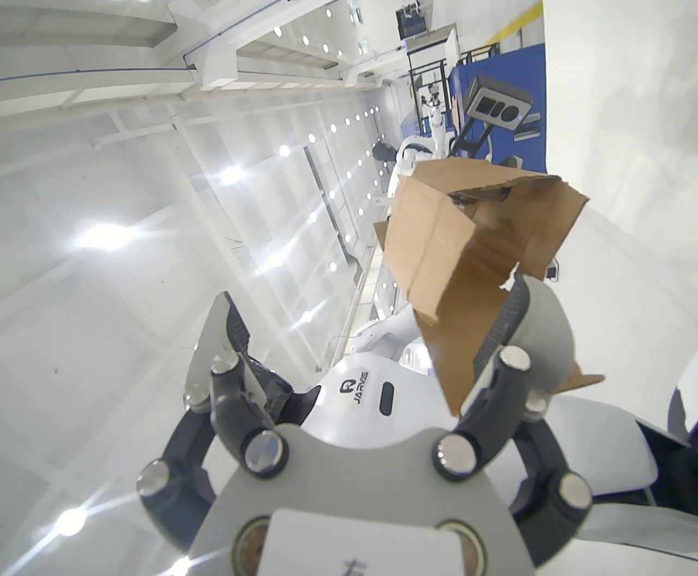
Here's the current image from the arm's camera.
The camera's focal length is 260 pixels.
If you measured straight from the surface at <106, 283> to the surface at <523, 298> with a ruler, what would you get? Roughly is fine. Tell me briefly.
Around 4.4 metres, point to point.
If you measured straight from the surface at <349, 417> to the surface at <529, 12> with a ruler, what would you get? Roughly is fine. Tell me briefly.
Around 3.4 metres, point to point.
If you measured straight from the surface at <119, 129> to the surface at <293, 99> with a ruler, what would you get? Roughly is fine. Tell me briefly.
Around 4.2 metres, point to point.
